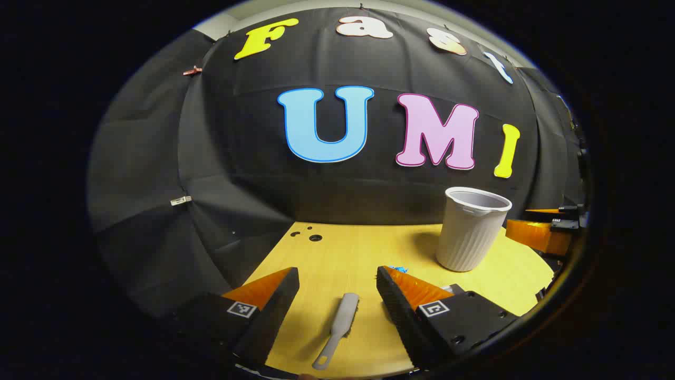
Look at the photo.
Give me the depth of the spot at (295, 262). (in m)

roughly 0.500 m

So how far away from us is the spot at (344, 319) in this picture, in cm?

roughly 24.0 cm

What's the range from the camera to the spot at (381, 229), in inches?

roughly 29.3 in

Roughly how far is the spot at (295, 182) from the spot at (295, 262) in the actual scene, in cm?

roughly 34.7 cm

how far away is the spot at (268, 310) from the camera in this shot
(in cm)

roughly 7.4 cm

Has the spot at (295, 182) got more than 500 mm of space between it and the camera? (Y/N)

Y

